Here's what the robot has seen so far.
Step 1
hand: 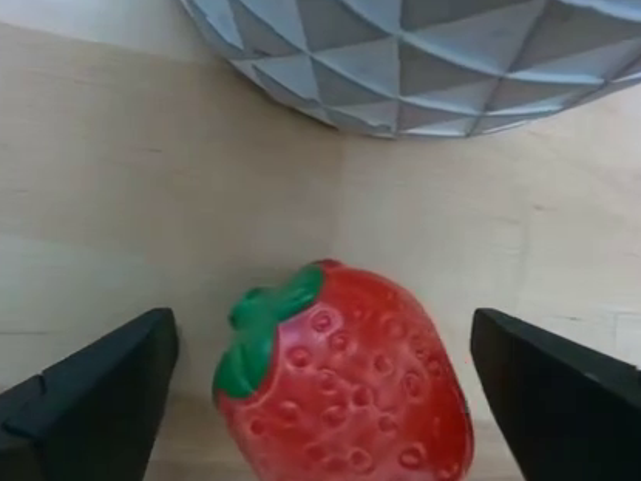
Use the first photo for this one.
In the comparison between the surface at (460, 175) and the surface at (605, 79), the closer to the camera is the surface at (605, 79).
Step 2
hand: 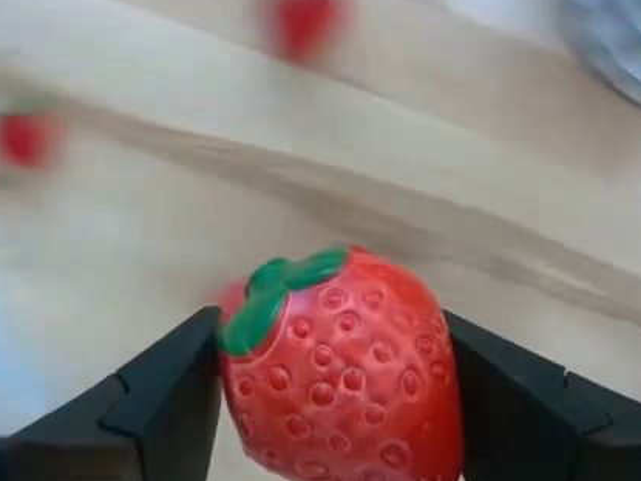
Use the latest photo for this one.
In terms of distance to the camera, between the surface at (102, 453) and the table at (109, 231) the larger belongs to the table at (109, 231).
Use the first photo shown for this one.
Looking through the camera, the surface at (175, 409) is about 106 mm away.
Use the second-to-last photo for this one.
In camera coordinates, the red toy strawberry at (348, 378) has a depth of 79 mm.
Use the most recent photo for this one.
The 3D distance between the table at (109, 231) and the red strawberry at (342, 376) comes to 158 mm.
